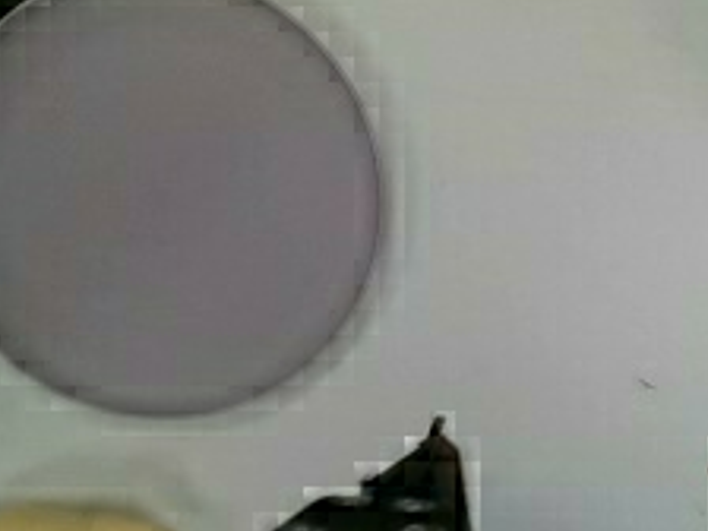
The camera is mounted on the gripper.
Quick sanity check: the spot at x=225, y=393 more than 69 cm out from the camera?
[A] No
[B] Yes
A
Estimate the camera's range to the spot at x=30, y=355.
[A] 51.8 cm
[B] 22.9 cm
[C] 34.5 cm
A
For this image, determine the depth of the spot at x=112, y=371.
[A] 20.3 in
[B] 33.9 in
A
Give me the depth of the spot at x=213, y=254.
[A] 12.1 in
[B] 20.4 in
B
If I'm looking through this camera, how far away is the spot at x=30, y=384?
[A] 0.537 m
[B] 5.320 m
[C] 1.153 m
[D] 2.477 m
A
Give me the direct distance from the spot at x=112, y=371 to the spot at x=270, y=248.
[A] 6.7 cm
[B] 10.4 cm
B
